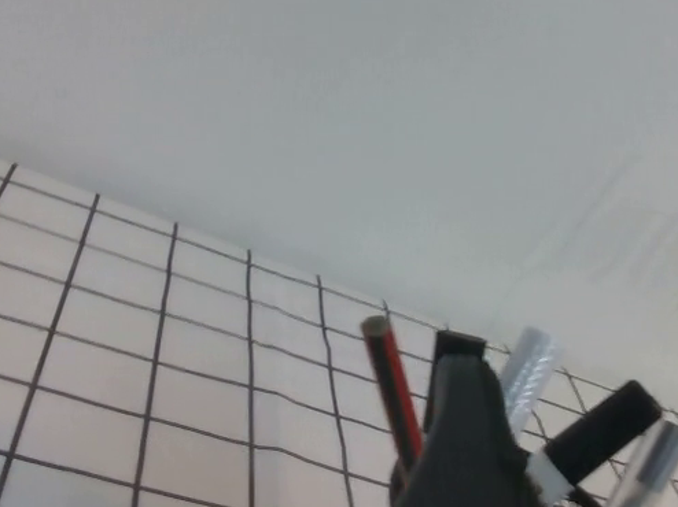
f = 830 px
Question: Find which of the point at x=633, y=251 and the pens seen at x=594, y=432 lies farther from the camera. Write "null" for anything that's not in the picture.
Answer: the point at x=633, y=251

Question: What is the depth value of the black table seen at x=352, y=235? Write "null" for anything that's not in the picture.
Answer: null

